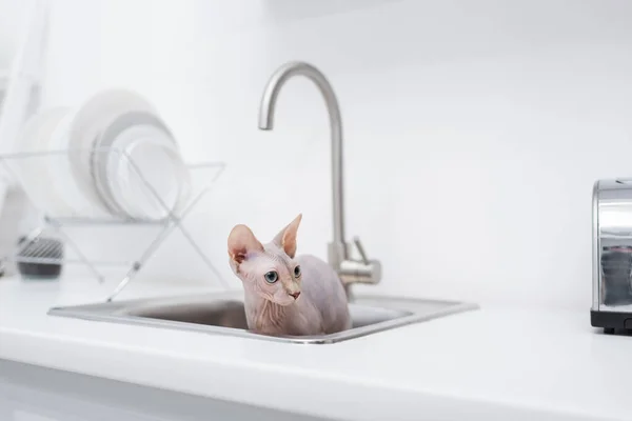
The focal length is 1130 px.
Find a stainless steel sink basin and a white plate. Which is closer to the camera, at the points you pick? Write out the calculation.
Stainless steel sink basin: at (235, 317), depth: about 167.2 cm
White plate: at (93, 129), depth: about 186.8 cm
Compare the depths: 167.2 < 186.8
Closer: stainless steel sink basin
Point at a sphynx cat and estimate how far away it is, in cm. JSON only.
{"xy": [287, 285], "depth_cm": 130.8}
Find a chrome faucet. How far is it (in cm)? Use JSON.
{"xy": [339, 242], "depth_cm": 166.1}
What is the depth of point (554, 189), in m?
1.566
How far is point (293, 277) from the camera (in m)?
1.325
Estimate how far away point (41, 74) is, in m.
2.279
